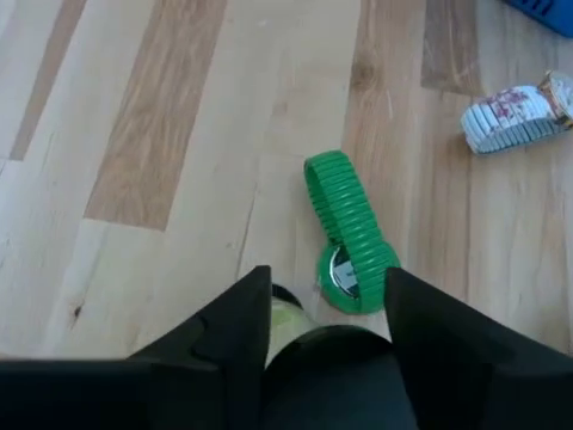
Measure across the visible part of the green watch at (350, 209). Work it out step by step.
True size ≈ 8.0 cm
Edges: (343, 152), (365, 315)
Size in the image = sqrt((365 - 343)^2 + (315 - 152)^2) = 164 px
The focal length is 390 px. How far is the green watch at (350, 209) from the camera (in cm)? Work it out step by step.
Distance = focal length * true size / size in the image = 390 * 8.0 / 164 = 19.0 cm
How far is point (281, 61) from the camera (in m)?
0.242
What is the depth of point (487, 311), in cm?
20.2
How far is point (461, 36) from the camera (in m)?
0.251
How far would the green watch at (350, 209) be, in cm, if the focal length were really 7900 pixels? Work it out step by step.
Distance = focal length * true size / size in the image = 7900 * 8.0 / 164 = 385.4 cm
